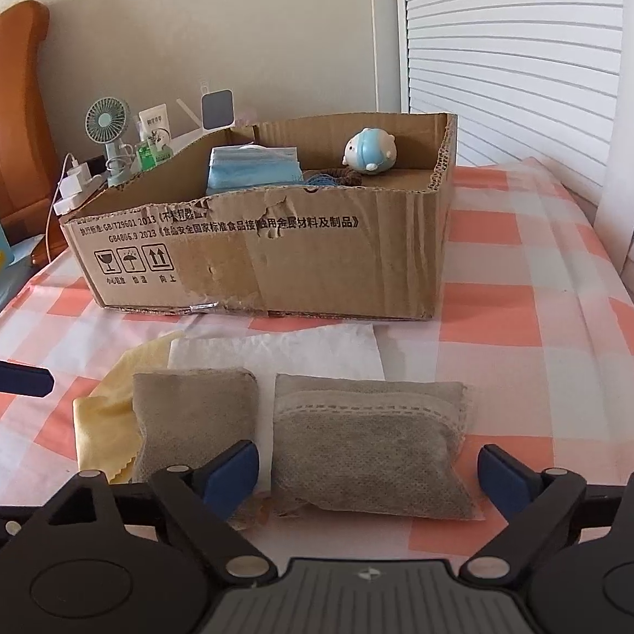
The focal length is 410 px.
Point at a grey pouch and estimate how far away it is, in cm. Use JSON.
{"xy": [362, 447], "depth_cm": 13.8}
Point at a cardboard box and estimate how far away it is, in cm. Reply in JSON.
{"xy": [153, 244], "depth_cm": 21.3}
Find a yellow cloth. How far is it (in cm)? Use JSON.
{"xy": [104, 422], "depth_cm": 17.7}
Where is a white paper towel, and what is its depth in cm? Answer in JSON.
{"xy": [332, 350], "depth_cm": 20.9}
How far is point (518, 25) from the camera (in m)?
0.37
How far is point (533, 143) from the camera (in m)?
0.44
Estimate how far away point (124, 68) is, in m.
0.66
